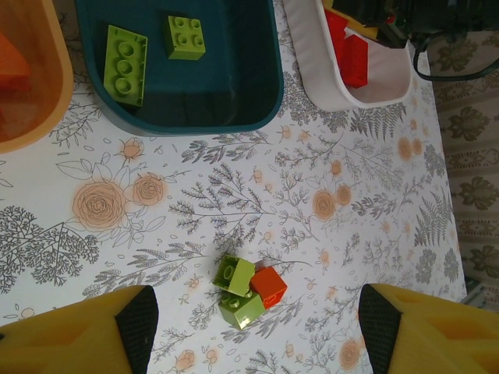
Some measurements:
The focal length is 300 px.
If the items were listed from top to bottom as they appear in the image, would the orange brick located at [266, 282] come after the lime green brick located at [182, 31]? Yes
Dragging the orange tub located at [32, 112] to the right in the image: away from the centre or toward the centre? Toward the centre
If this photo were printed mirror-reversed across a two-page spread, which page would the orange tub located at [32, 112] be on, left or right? Right
